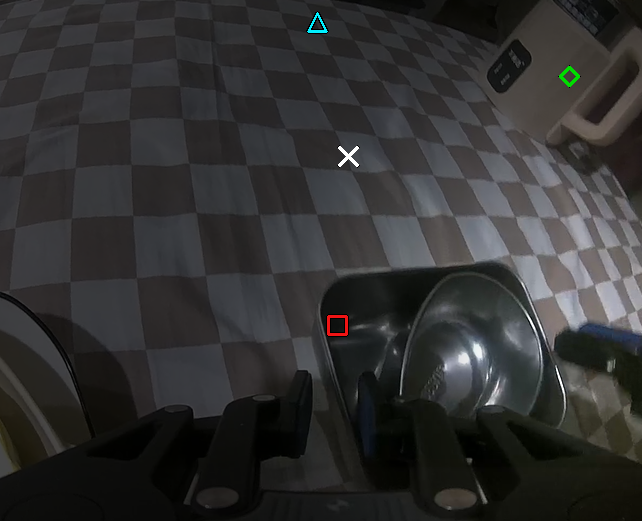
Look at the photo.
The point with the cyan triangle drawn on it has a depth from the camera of 391 mm.
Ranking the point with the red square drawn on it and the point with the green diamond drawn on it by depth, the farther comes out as the point with the green diamond drawn on it.
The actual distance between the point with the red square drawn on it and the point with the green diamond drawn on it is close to 387 mm.
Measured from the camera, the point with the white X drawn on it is 295 mm away.
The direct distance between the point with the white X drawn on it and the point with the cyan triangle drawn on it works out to 210 mm.
